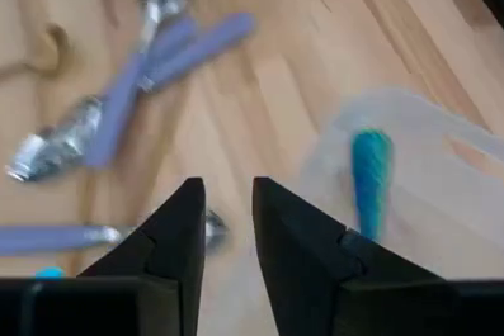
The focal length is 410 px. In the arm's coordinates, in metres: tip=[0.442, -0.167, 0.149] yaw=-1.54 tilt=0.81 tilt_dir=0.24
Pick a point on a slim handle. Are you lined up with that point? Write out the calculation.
Slim handle: at (225, 36)
Spot straight below the gripper: (267, 253)
Error right in the picture ≈ -0.020 m
Error up in the picture ≈ 0.145 m
Picture right, in the arm's axes = (cos(yaw), sin(yaw)) = (cos(-1.54), sin(-1.54)) = (0.031, -1.000)
Picture up, in the arm's axes = (-sin(yaw), cos(yaw)) = (1.000, 0.031)
Move = error right * picture right + error up * picture up = -0.020 * (0.031, -1.000) + 0.145 * (1.000, 0.031) = (0.144, 0.024) m
Goal = tip + move = (0.442, -0.167) + (0.144, 0.024) = (0.586, -0.143) m
Length of the move = sqrt(0.144^2 + 0.024^2) = 0.146 m
Lined up (within 0.02 m)? 0.146 >= 0.02, so no
